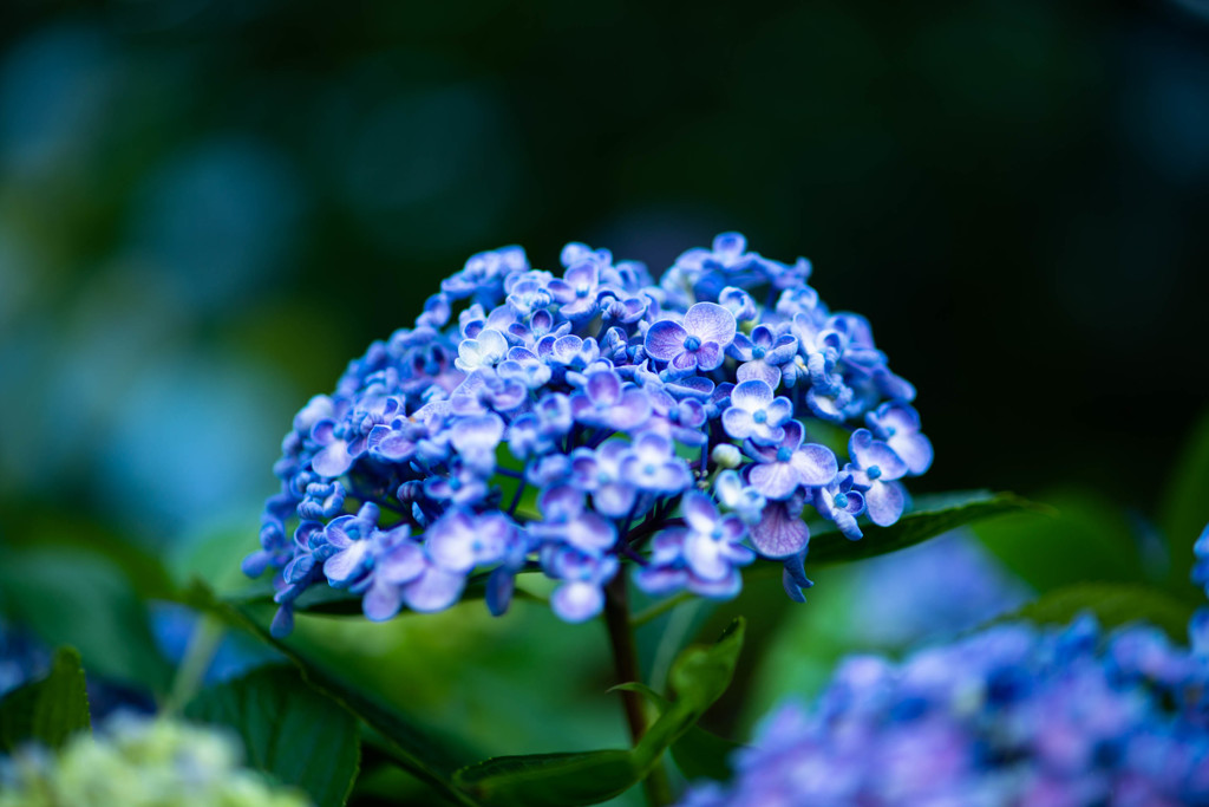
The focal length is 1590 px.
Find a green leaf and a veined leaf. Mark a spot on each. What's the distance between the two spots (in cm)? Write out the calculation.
Green leaf: pixel (914, 524), depth ≈ 33.3 cm
Veined leaf: pixel (1109, 607), depth ≈ 35.7 cm
Difference across the image ≈ 5.2 cm
Depth difference = 35.7 - 33.3 = 2.4 cm
Distance = sqrt(difference across the image^2 + depth difference^2) = sqrt(5.2^2 + 2.4^2) = 5.7 cm
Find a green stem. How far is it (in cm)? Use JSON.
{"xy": [195, 663], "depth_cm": 40.4}
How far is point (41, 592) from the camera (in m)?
0.402
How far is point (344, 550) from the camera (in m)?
0.311
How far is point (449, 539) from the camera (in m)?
0.291
